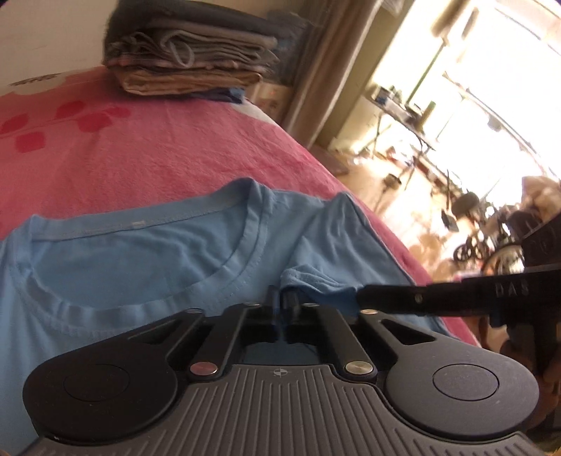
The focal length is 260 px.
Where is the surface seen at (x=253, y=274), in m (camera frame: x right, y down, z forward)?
(-0.019, 0.029, 0.178)

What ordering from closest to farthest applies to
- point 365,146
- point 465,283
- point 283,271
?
point 465,283, point 283,271, point 365,146

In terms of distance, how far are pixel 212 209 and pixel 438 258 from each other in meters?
1.590

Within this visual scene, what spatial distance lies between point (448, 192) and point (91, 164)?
8.567 feet

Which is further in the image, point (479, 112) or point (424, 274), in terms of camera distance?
point (479, 112)

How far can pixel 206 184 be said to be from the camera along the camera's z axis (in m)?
0.234

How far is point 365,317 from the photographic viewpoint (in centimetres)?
9.2

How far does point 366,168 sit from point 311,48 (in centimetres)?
97.8

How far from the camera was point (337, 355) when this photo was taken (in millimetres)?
69

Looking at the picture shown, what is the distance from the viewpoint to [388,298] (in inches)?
5.07

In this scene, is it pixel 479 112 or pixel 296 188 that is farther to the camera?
pixel 479 112

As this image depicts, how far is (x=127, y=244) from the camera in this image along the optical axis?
0.159m

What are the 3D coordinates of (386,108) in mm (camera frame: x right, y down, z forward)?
(645, -750, 1392)

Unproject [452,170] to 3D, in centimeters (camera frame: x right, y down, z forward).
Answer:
(174.2, -61.9, 221.9)

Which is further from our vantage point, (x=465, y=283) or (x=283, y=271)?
(x=283, y=271)

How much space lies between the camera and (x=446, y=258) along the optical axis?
1463 mm

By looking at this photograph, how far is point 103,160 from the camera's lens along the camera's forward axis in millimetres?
205

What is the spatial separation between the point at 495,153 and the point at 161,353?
2908mm

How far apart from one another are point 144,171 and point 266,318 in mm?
186

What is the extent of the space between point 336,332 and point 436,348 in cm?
3.4

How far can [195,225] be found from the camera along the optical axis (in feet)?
0.628

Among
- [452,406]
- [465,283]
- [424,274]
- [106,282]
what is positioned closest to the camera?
[452,406]

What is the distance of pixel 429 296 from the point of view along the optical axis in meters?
0.120
